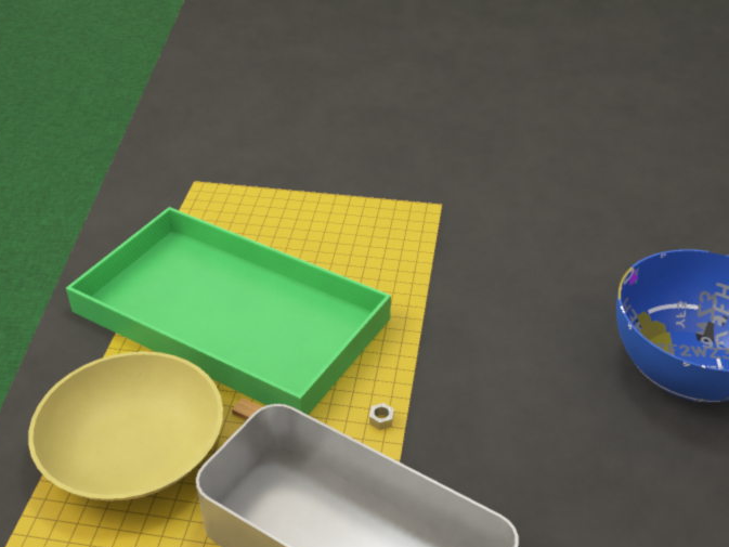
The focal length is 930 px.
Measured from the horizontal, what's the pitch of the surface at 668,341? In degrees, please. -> About 0°.
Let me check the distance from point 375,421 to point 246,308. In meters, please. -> About 0.159 m.
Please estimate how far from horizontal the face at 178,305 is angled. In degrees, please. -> About 0°.
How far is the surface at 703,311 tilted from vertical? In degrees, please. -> About 37°.
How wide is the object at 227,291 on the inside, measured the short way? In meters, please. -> About 0.120 m.
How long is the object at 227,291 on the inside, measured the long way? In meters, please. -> About 0.218 m.
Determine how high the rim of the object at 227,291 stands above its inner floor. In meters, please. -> About 0.023 m.
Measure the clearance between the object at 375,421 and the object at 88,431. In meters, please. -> About 0.102 m.
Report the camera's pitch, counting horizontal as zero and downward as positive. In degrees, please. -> About 40°.
